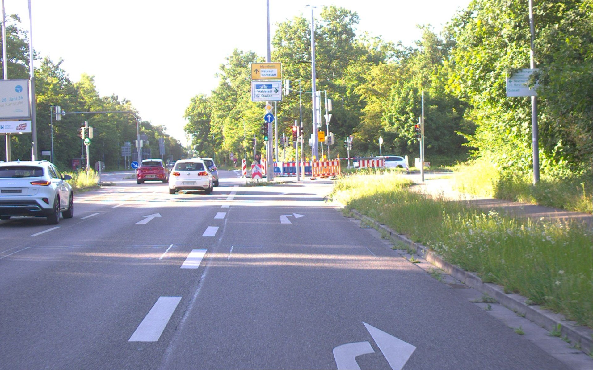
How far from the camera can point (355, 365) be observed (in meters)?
7.96

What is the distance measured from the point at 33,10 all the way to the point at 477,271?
32.1m

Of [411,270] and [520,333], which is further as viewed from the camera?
[411,270]

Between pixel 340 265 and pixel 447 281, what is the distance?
263cm

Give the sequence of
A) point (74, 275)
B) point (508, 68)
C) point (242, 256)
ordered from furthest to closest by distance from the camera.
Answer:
point (508, 68)
point (242, 256)
point (74, 275)

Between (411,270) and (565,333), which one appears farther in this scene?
(411,270)

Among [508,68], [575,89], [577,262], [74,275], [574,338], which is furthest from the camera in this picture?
[508,68]

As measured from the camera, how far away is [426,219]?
19029 millimetres

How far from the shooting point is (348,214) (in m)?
29.4

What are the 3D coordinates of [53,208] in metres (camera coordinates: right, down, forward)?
(-5.31, 0.60, 23.30)

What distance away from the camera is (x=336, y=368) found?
794cm

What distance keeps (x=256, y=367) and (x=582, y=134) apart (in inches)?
883

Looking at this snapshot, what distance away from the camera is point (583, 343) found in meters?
8.61

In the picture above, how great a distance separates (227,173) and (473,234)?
130ft

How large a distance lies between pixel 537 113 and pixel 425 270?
15.8 metres

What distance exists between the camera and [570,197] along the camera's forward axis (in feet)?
82.2

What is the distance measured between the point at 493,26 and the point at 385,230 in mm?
11082

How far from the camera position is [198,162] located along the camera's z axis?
4503cm

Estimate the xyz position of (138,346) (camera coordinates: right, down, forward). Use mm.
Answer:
(-1308, 1375, 8866)

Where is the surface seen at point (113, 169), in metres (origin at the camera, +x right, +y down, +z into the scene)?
(-10.37, -0.70, 60.60)

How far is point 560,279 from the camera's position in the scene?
10.7 metres

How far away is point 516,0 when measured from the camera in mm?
28521

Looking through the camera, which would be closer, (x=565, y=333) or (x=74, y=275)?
(x=565, y=333)
